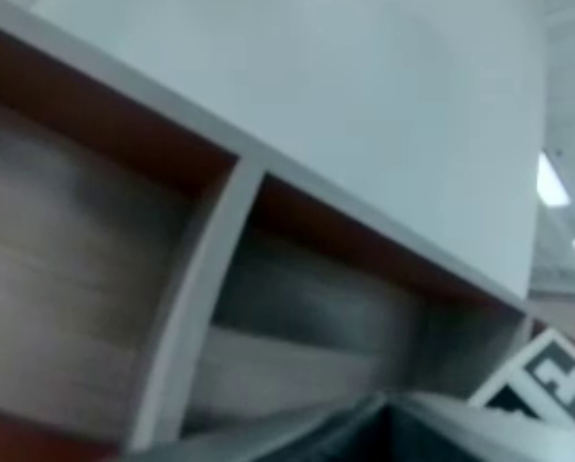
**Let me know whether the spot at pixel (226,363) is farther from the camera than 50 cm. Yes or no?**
no

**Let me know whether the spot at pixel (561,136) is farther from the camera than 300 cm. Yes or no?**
no

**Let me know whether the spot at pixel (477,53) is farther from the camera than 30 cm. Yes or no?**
yes

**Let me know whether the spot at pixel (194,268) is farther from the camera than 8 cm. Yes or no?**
yes

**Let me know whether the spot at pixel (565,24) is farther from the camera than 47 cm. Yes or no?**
yes

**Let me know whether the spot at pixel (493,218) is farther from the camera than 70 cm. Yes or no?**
no

